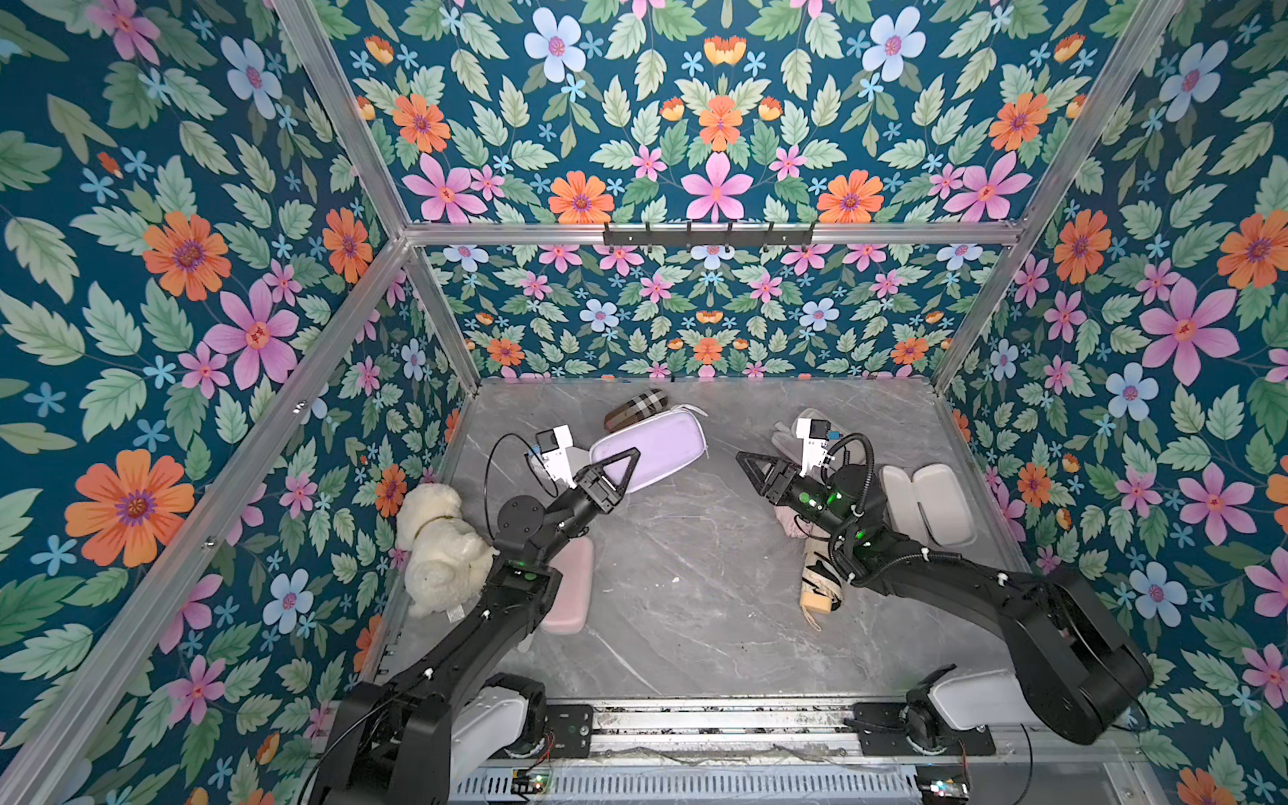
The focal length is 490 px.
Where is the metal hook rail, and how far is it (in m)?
(647, 238), 0.936 m
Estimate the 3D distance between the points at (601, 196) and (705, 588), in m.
0.74
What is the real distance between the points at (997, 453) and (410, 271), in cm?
128.7
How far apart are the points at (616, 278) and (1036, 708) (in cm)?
95.4
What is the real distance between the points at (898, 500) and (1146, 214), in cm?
59.2
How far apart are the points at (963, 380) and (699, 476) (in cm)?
69.4
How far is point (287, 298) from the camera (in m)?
0.71
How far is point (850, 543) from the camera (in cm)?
66.9
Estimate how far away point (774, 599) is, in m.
0.89
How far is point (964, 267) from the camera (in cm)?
103.2
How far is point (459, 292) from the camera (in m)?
1.07
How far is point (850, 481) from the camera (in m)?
0.65
